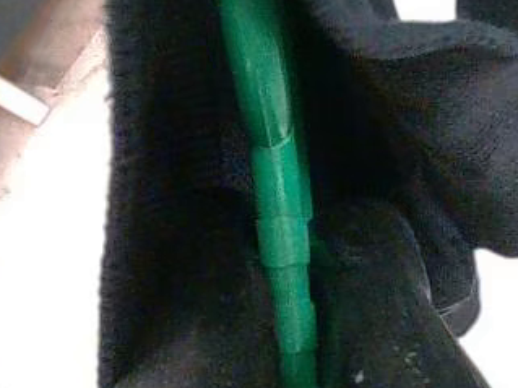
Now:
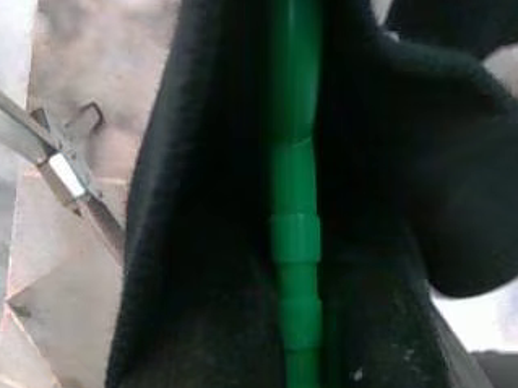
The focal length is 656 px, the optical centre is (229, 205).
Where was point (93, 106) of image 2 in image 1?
hidden
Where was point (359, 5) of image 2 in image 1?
on the gripper
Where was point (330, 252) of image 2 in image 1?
on the gripper
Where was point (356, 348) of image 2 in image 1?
on the gripper
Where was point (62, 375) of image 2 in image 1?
out of view
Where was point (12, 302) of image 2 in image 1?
out of view
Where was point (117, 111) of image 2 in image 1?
hidden
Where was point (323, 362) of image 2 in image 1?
on the gripper
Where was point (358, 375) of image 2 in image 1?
on the gripper
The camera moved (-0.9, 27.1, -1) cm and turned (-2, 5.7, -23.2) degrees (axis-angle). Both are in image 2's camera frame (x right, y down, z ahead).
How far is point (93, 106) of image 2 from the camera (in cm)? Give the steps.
In image 1: hidden, so can't triangulate
Depth ≈ 81.8 cm
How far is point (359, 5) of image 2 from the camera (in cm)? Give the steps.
In image 1: it moves with the camera, so can't triangulate
Depth ≈ 6.6 cm
